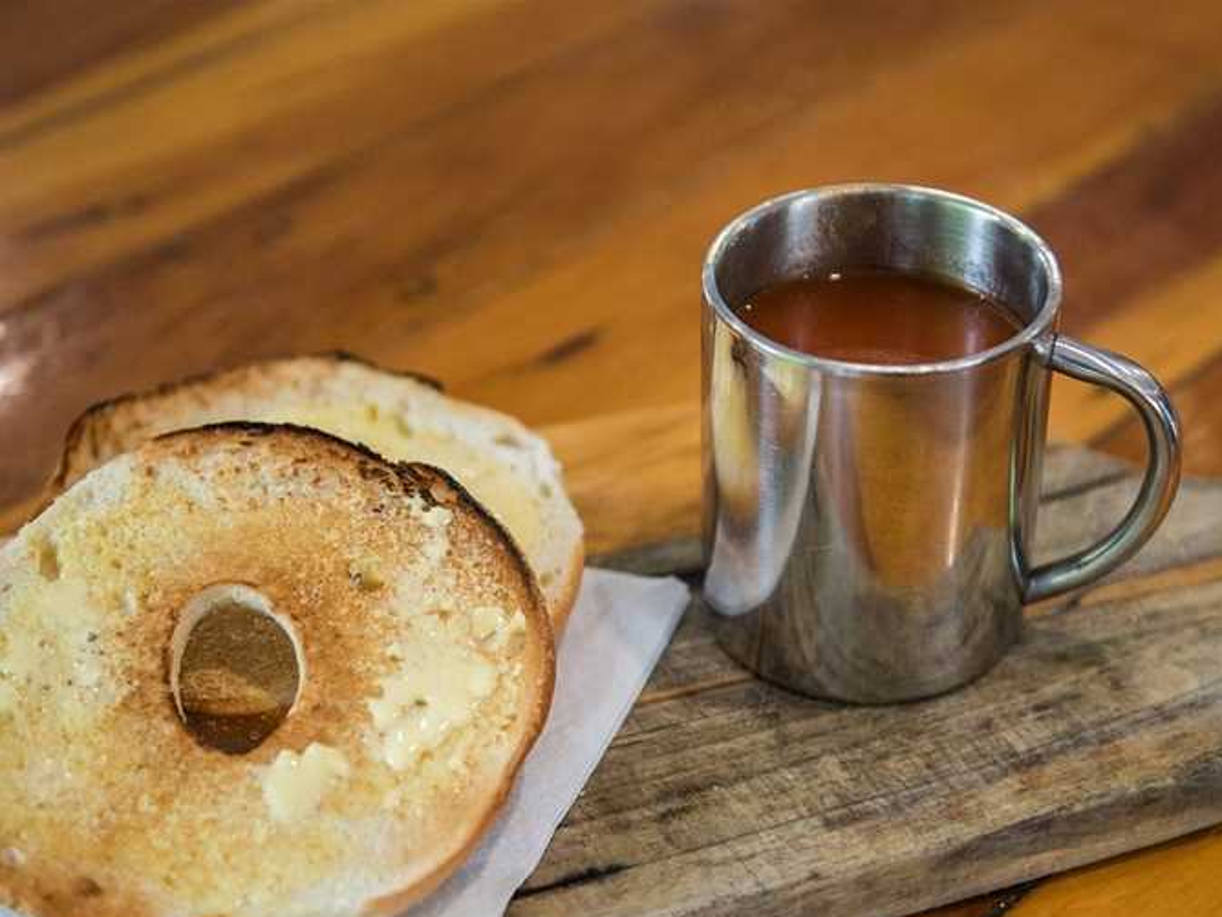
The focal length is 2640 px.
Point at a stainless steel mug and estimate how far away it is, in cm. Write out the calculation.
Position in the image: (891, 453)
Edges: (873, 701), (910, 185)
Span in pixels = sqrt((910 - 873)**2 + (701 - 185)**2) = 517 px
Actual span ~ 10.4 cm
Distance from the camera = focal length * actual span / span in pixels = 2640 * 10.4 / 517 = 53.1 cm
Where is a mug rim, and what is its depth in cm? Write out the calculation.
Position in the image: (882, 368)
Edges: (703, 273), (1058, 288)
Span in pixels = sqrt((1058 - 703)**2 + (288 - 273)**2) = 355 px
Actual span ~ 6.9 cm
Distance from the camera = focal length * actual span / span in pixels = 2640 * 6.9 / 355 = 51.3 cm
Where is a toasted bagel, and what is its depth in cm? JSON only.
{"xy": [198, 808], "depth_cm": 48.3}
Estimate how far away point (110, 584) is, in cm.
51.1
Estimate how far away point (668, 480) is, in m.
0.61
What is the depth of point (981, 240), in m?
0.54
